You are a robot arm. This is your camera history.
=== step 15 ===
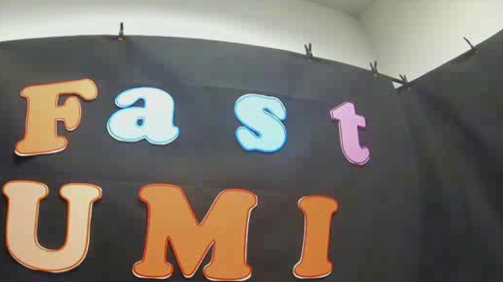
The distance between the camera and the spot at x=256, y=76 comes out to 1.078m.
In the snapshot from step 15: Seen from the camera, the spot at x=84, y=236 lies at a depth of 0.724m.
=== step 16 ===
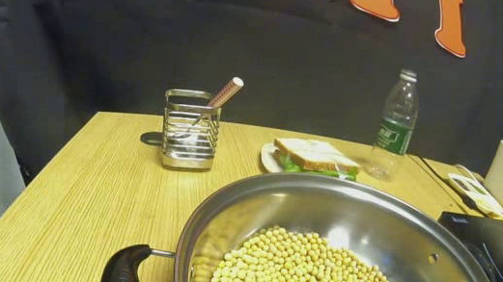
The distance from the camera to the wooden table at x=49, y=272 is 0.167m.
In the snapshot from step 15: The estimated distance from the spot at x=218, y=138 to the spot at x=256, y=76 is 0.314m.
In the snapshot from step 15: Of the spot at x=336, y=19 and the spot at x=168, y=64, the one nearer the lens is the spot at x=168, y=64.
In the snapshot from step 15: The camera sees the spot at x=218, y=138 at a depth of 0.938m.
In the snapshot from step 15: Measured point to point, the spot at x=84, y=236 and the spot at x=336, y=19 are 2.272m apart.
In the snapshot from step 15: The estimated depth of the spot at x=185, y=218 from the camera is 0.814m.
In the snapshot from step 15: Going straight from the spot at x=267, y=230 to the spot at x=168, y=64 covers 0.668m.
